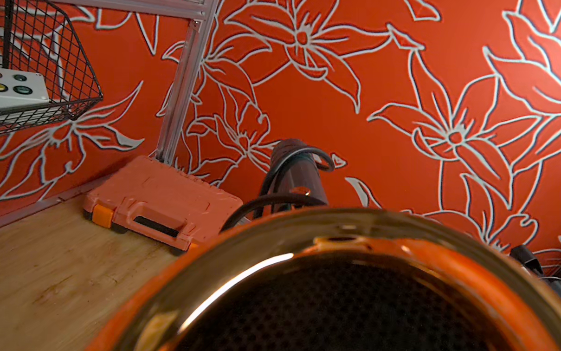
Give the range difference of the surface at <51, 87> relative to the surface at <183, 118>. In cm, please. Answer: -33.2 centimeters.
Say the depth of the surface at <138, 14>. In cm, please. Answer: 67.0 centimeters.
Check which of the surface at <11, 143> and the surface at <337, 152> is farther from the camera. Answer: The surface at <337, 152>.
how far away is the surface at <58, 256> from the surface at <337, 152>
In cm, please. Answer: 57.1 centimeters.
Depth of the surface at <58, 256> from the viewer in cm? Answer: 63.4 centimeters.
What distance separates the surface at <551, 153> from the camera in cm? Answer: 55.7 centimeters.
